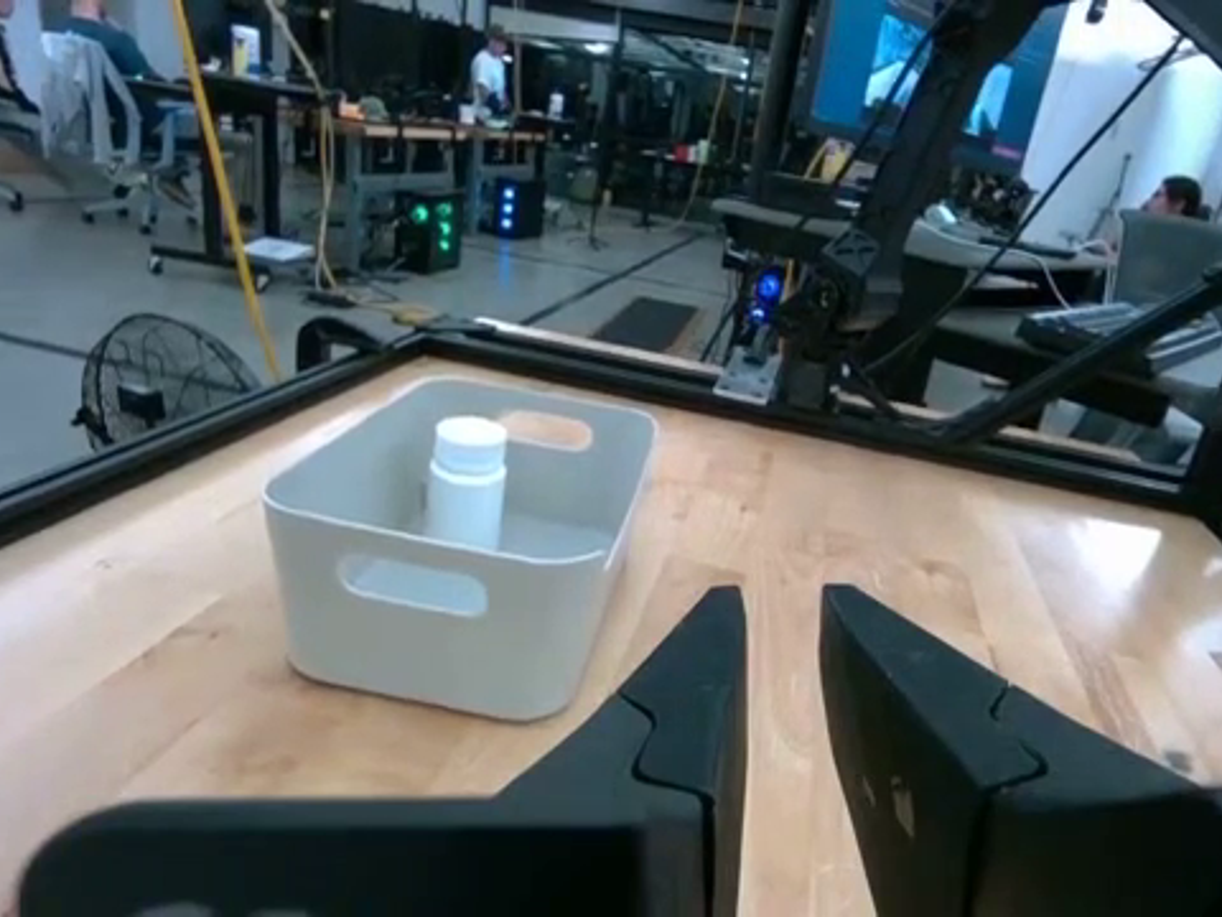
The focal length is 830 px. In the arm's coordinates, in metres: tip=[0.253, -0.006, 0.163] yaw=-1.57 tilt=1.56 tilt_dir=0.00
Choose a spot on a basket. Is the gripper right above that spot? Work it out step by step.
Basket: at (451, 571)
Spot straight below the gripper: below the image
Gap right in the image: about -0.088 m
Gap up in the image: about 0.183 m
Image right, in the arm's axes = (cos(yaw), sin(yaw)) = (cos(-1.57), sin(-1.57)) = (0.001, -1.000)
Image up, in the arm's axes = (-sin(yaw), cos(yaw)) = (1.000, 0.001)
Move = gap right * image right + gap up * image up = -0.088 * (0.001, -1.000) + 0.183 * (1.000, 0.001) = (0.183, 0.088) m
Target = tip + move = (0.253, -0.006) + (0.183, 0.088) = (0.436, 0.082) m
Length of the move = sqrt(0.183^2 + 0.088^2) = 0.203 m
Lined up (within 0.02 m)? 0.203 >= 0.02, so no
